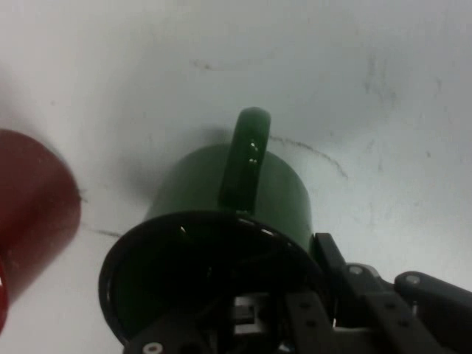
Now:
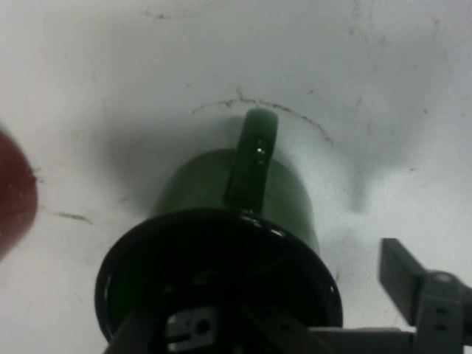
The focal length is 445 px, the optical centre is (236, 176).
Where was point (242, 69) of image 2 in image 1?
[272, 111]
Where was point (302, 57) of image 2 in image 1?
[324, 104]
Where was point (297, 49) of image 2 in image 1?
[321, 96]
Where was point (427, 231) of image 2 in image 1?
[429, 261]
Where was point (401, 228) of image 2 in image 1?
[406, 256]
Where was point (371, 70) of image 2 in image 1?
[383, 117]
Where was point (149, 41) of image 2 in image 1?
[194, 85]
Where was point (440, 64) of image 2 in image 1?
[443, 115]
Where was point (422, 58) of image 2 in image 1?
[428, 109]
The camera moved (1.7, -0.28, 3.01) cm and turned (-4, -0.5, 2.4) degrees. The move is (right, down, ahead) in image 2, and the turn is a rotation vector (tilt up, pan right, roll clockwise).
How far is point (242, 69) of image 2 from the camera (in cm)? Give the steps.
In image 1: (272, 111)
Lens distortion: small
With the camera's turn undone = (272, 111) rotated by (4, 0.5, -2.4) degrees = (273, 77)
Disparity in x = 273 - 242 = 31 px
Pixels from centre = 273 - 236 = 37 px
Depth = (focal length * move right - pixels from centre * move ahead) / disparity = (445 * 1.7 - 37 * 3.01) / 31 = (756.5 - 111.37) / 31 = 645.13 / 31 = 20.8 cm
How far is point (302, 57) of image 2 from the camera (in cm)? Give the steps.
In image 1: (324, 104)
Lens distortion: small
With the camera's turn undone = (324, 104) rotated by (4, 0.5, -2.4) degrees = (326, 68)
Disparity in x = 326 - 302 = 24 px
Pixels from centre = 326 - 236 = 90 px
Depth = (focal length * move right - pixels from centre * move ahead) / disparity = (445 * 1.7 - 90 * 3.01) / 24 = (756.5 - 270.9) / 24 = 485.6 / 24 = 20.2 cm
